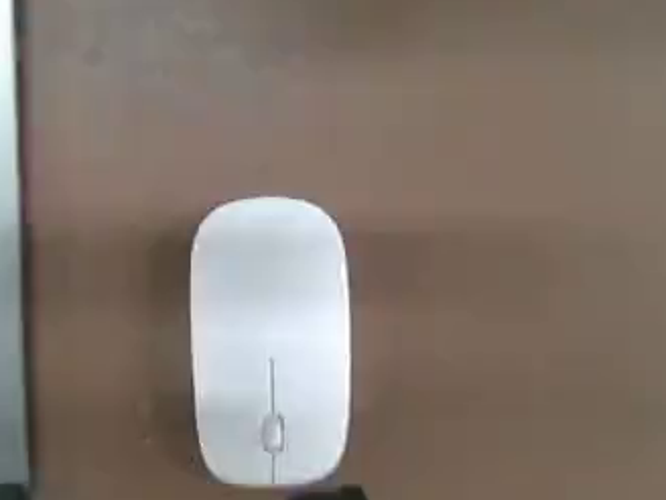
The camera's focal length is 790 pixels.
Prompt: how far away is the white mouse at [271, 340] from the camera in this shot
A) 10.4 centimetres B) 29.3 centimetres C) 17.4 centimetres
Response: B

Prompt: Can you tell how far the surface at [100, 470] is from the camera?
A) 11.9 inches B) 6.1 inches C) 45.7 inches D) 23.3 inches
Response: A

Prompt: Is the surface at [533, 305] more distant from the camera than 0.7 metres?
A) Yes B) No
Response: B

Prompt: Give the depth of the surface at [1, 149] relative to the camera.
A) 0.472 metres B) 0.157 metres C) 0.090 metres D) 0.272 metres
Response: D

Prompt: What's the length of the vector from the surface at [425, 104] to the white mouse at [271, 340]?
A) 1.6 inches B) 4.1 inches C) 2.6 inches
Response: B

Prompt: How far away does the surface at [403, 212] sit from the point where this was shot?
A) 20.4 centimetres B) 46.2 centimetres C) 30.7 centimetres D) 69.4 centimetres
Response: C

